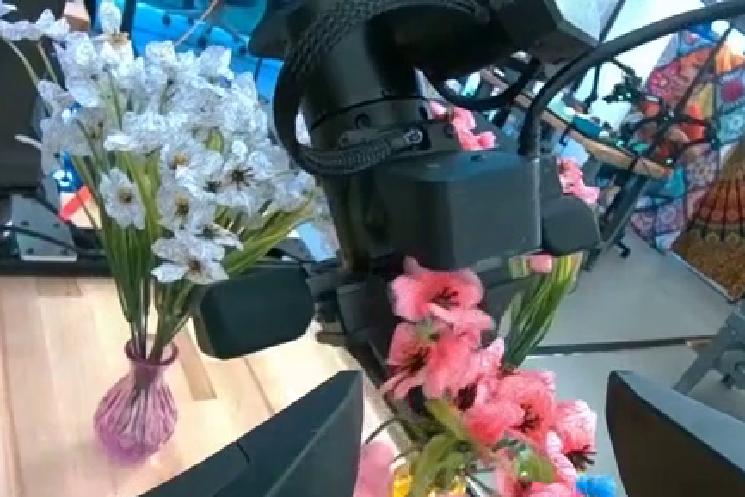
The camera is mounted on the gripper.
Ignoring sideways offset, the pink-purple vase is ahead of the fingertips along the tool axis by 285 mm.
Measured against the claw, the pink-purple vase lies left.
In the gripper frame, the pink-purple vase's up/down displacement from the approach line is 176 mm down.
